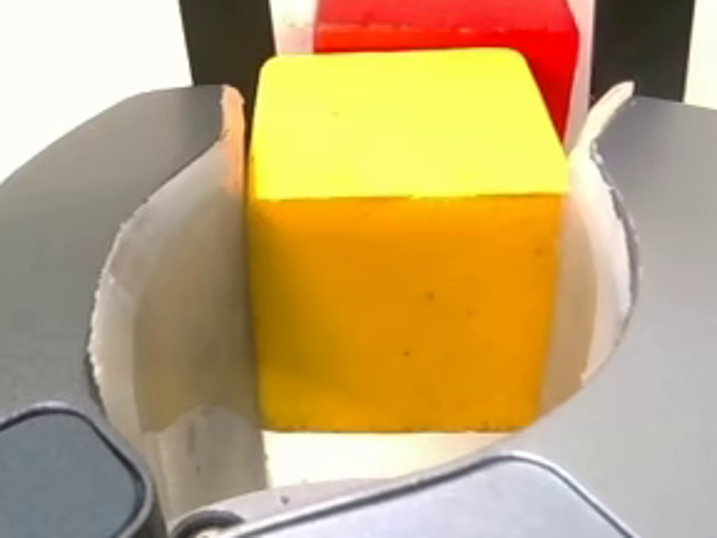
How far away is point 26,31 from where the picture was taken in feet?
0.619

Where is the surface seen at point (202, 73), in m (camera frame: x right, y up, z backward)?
(-0.032, 0.040, -0.194)

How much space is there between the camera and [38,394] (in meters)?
0.074

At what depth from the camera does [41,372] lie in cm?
7.5

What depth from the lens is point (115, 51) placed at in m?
0.191

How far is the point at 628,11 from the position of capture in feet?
0.611

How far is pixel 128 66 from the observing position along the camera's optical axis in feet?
0.634

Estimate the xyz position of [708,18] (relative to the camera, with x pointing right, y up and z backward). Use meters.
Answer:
(0.065, 0.047, -0.187)

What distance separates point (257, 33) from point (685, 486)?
0.144 m

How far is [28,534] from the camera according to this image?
0.065m

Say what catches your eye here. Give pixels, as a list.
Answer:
- yellow cube (407, 242)

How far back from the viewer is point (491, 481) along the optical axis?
64mm
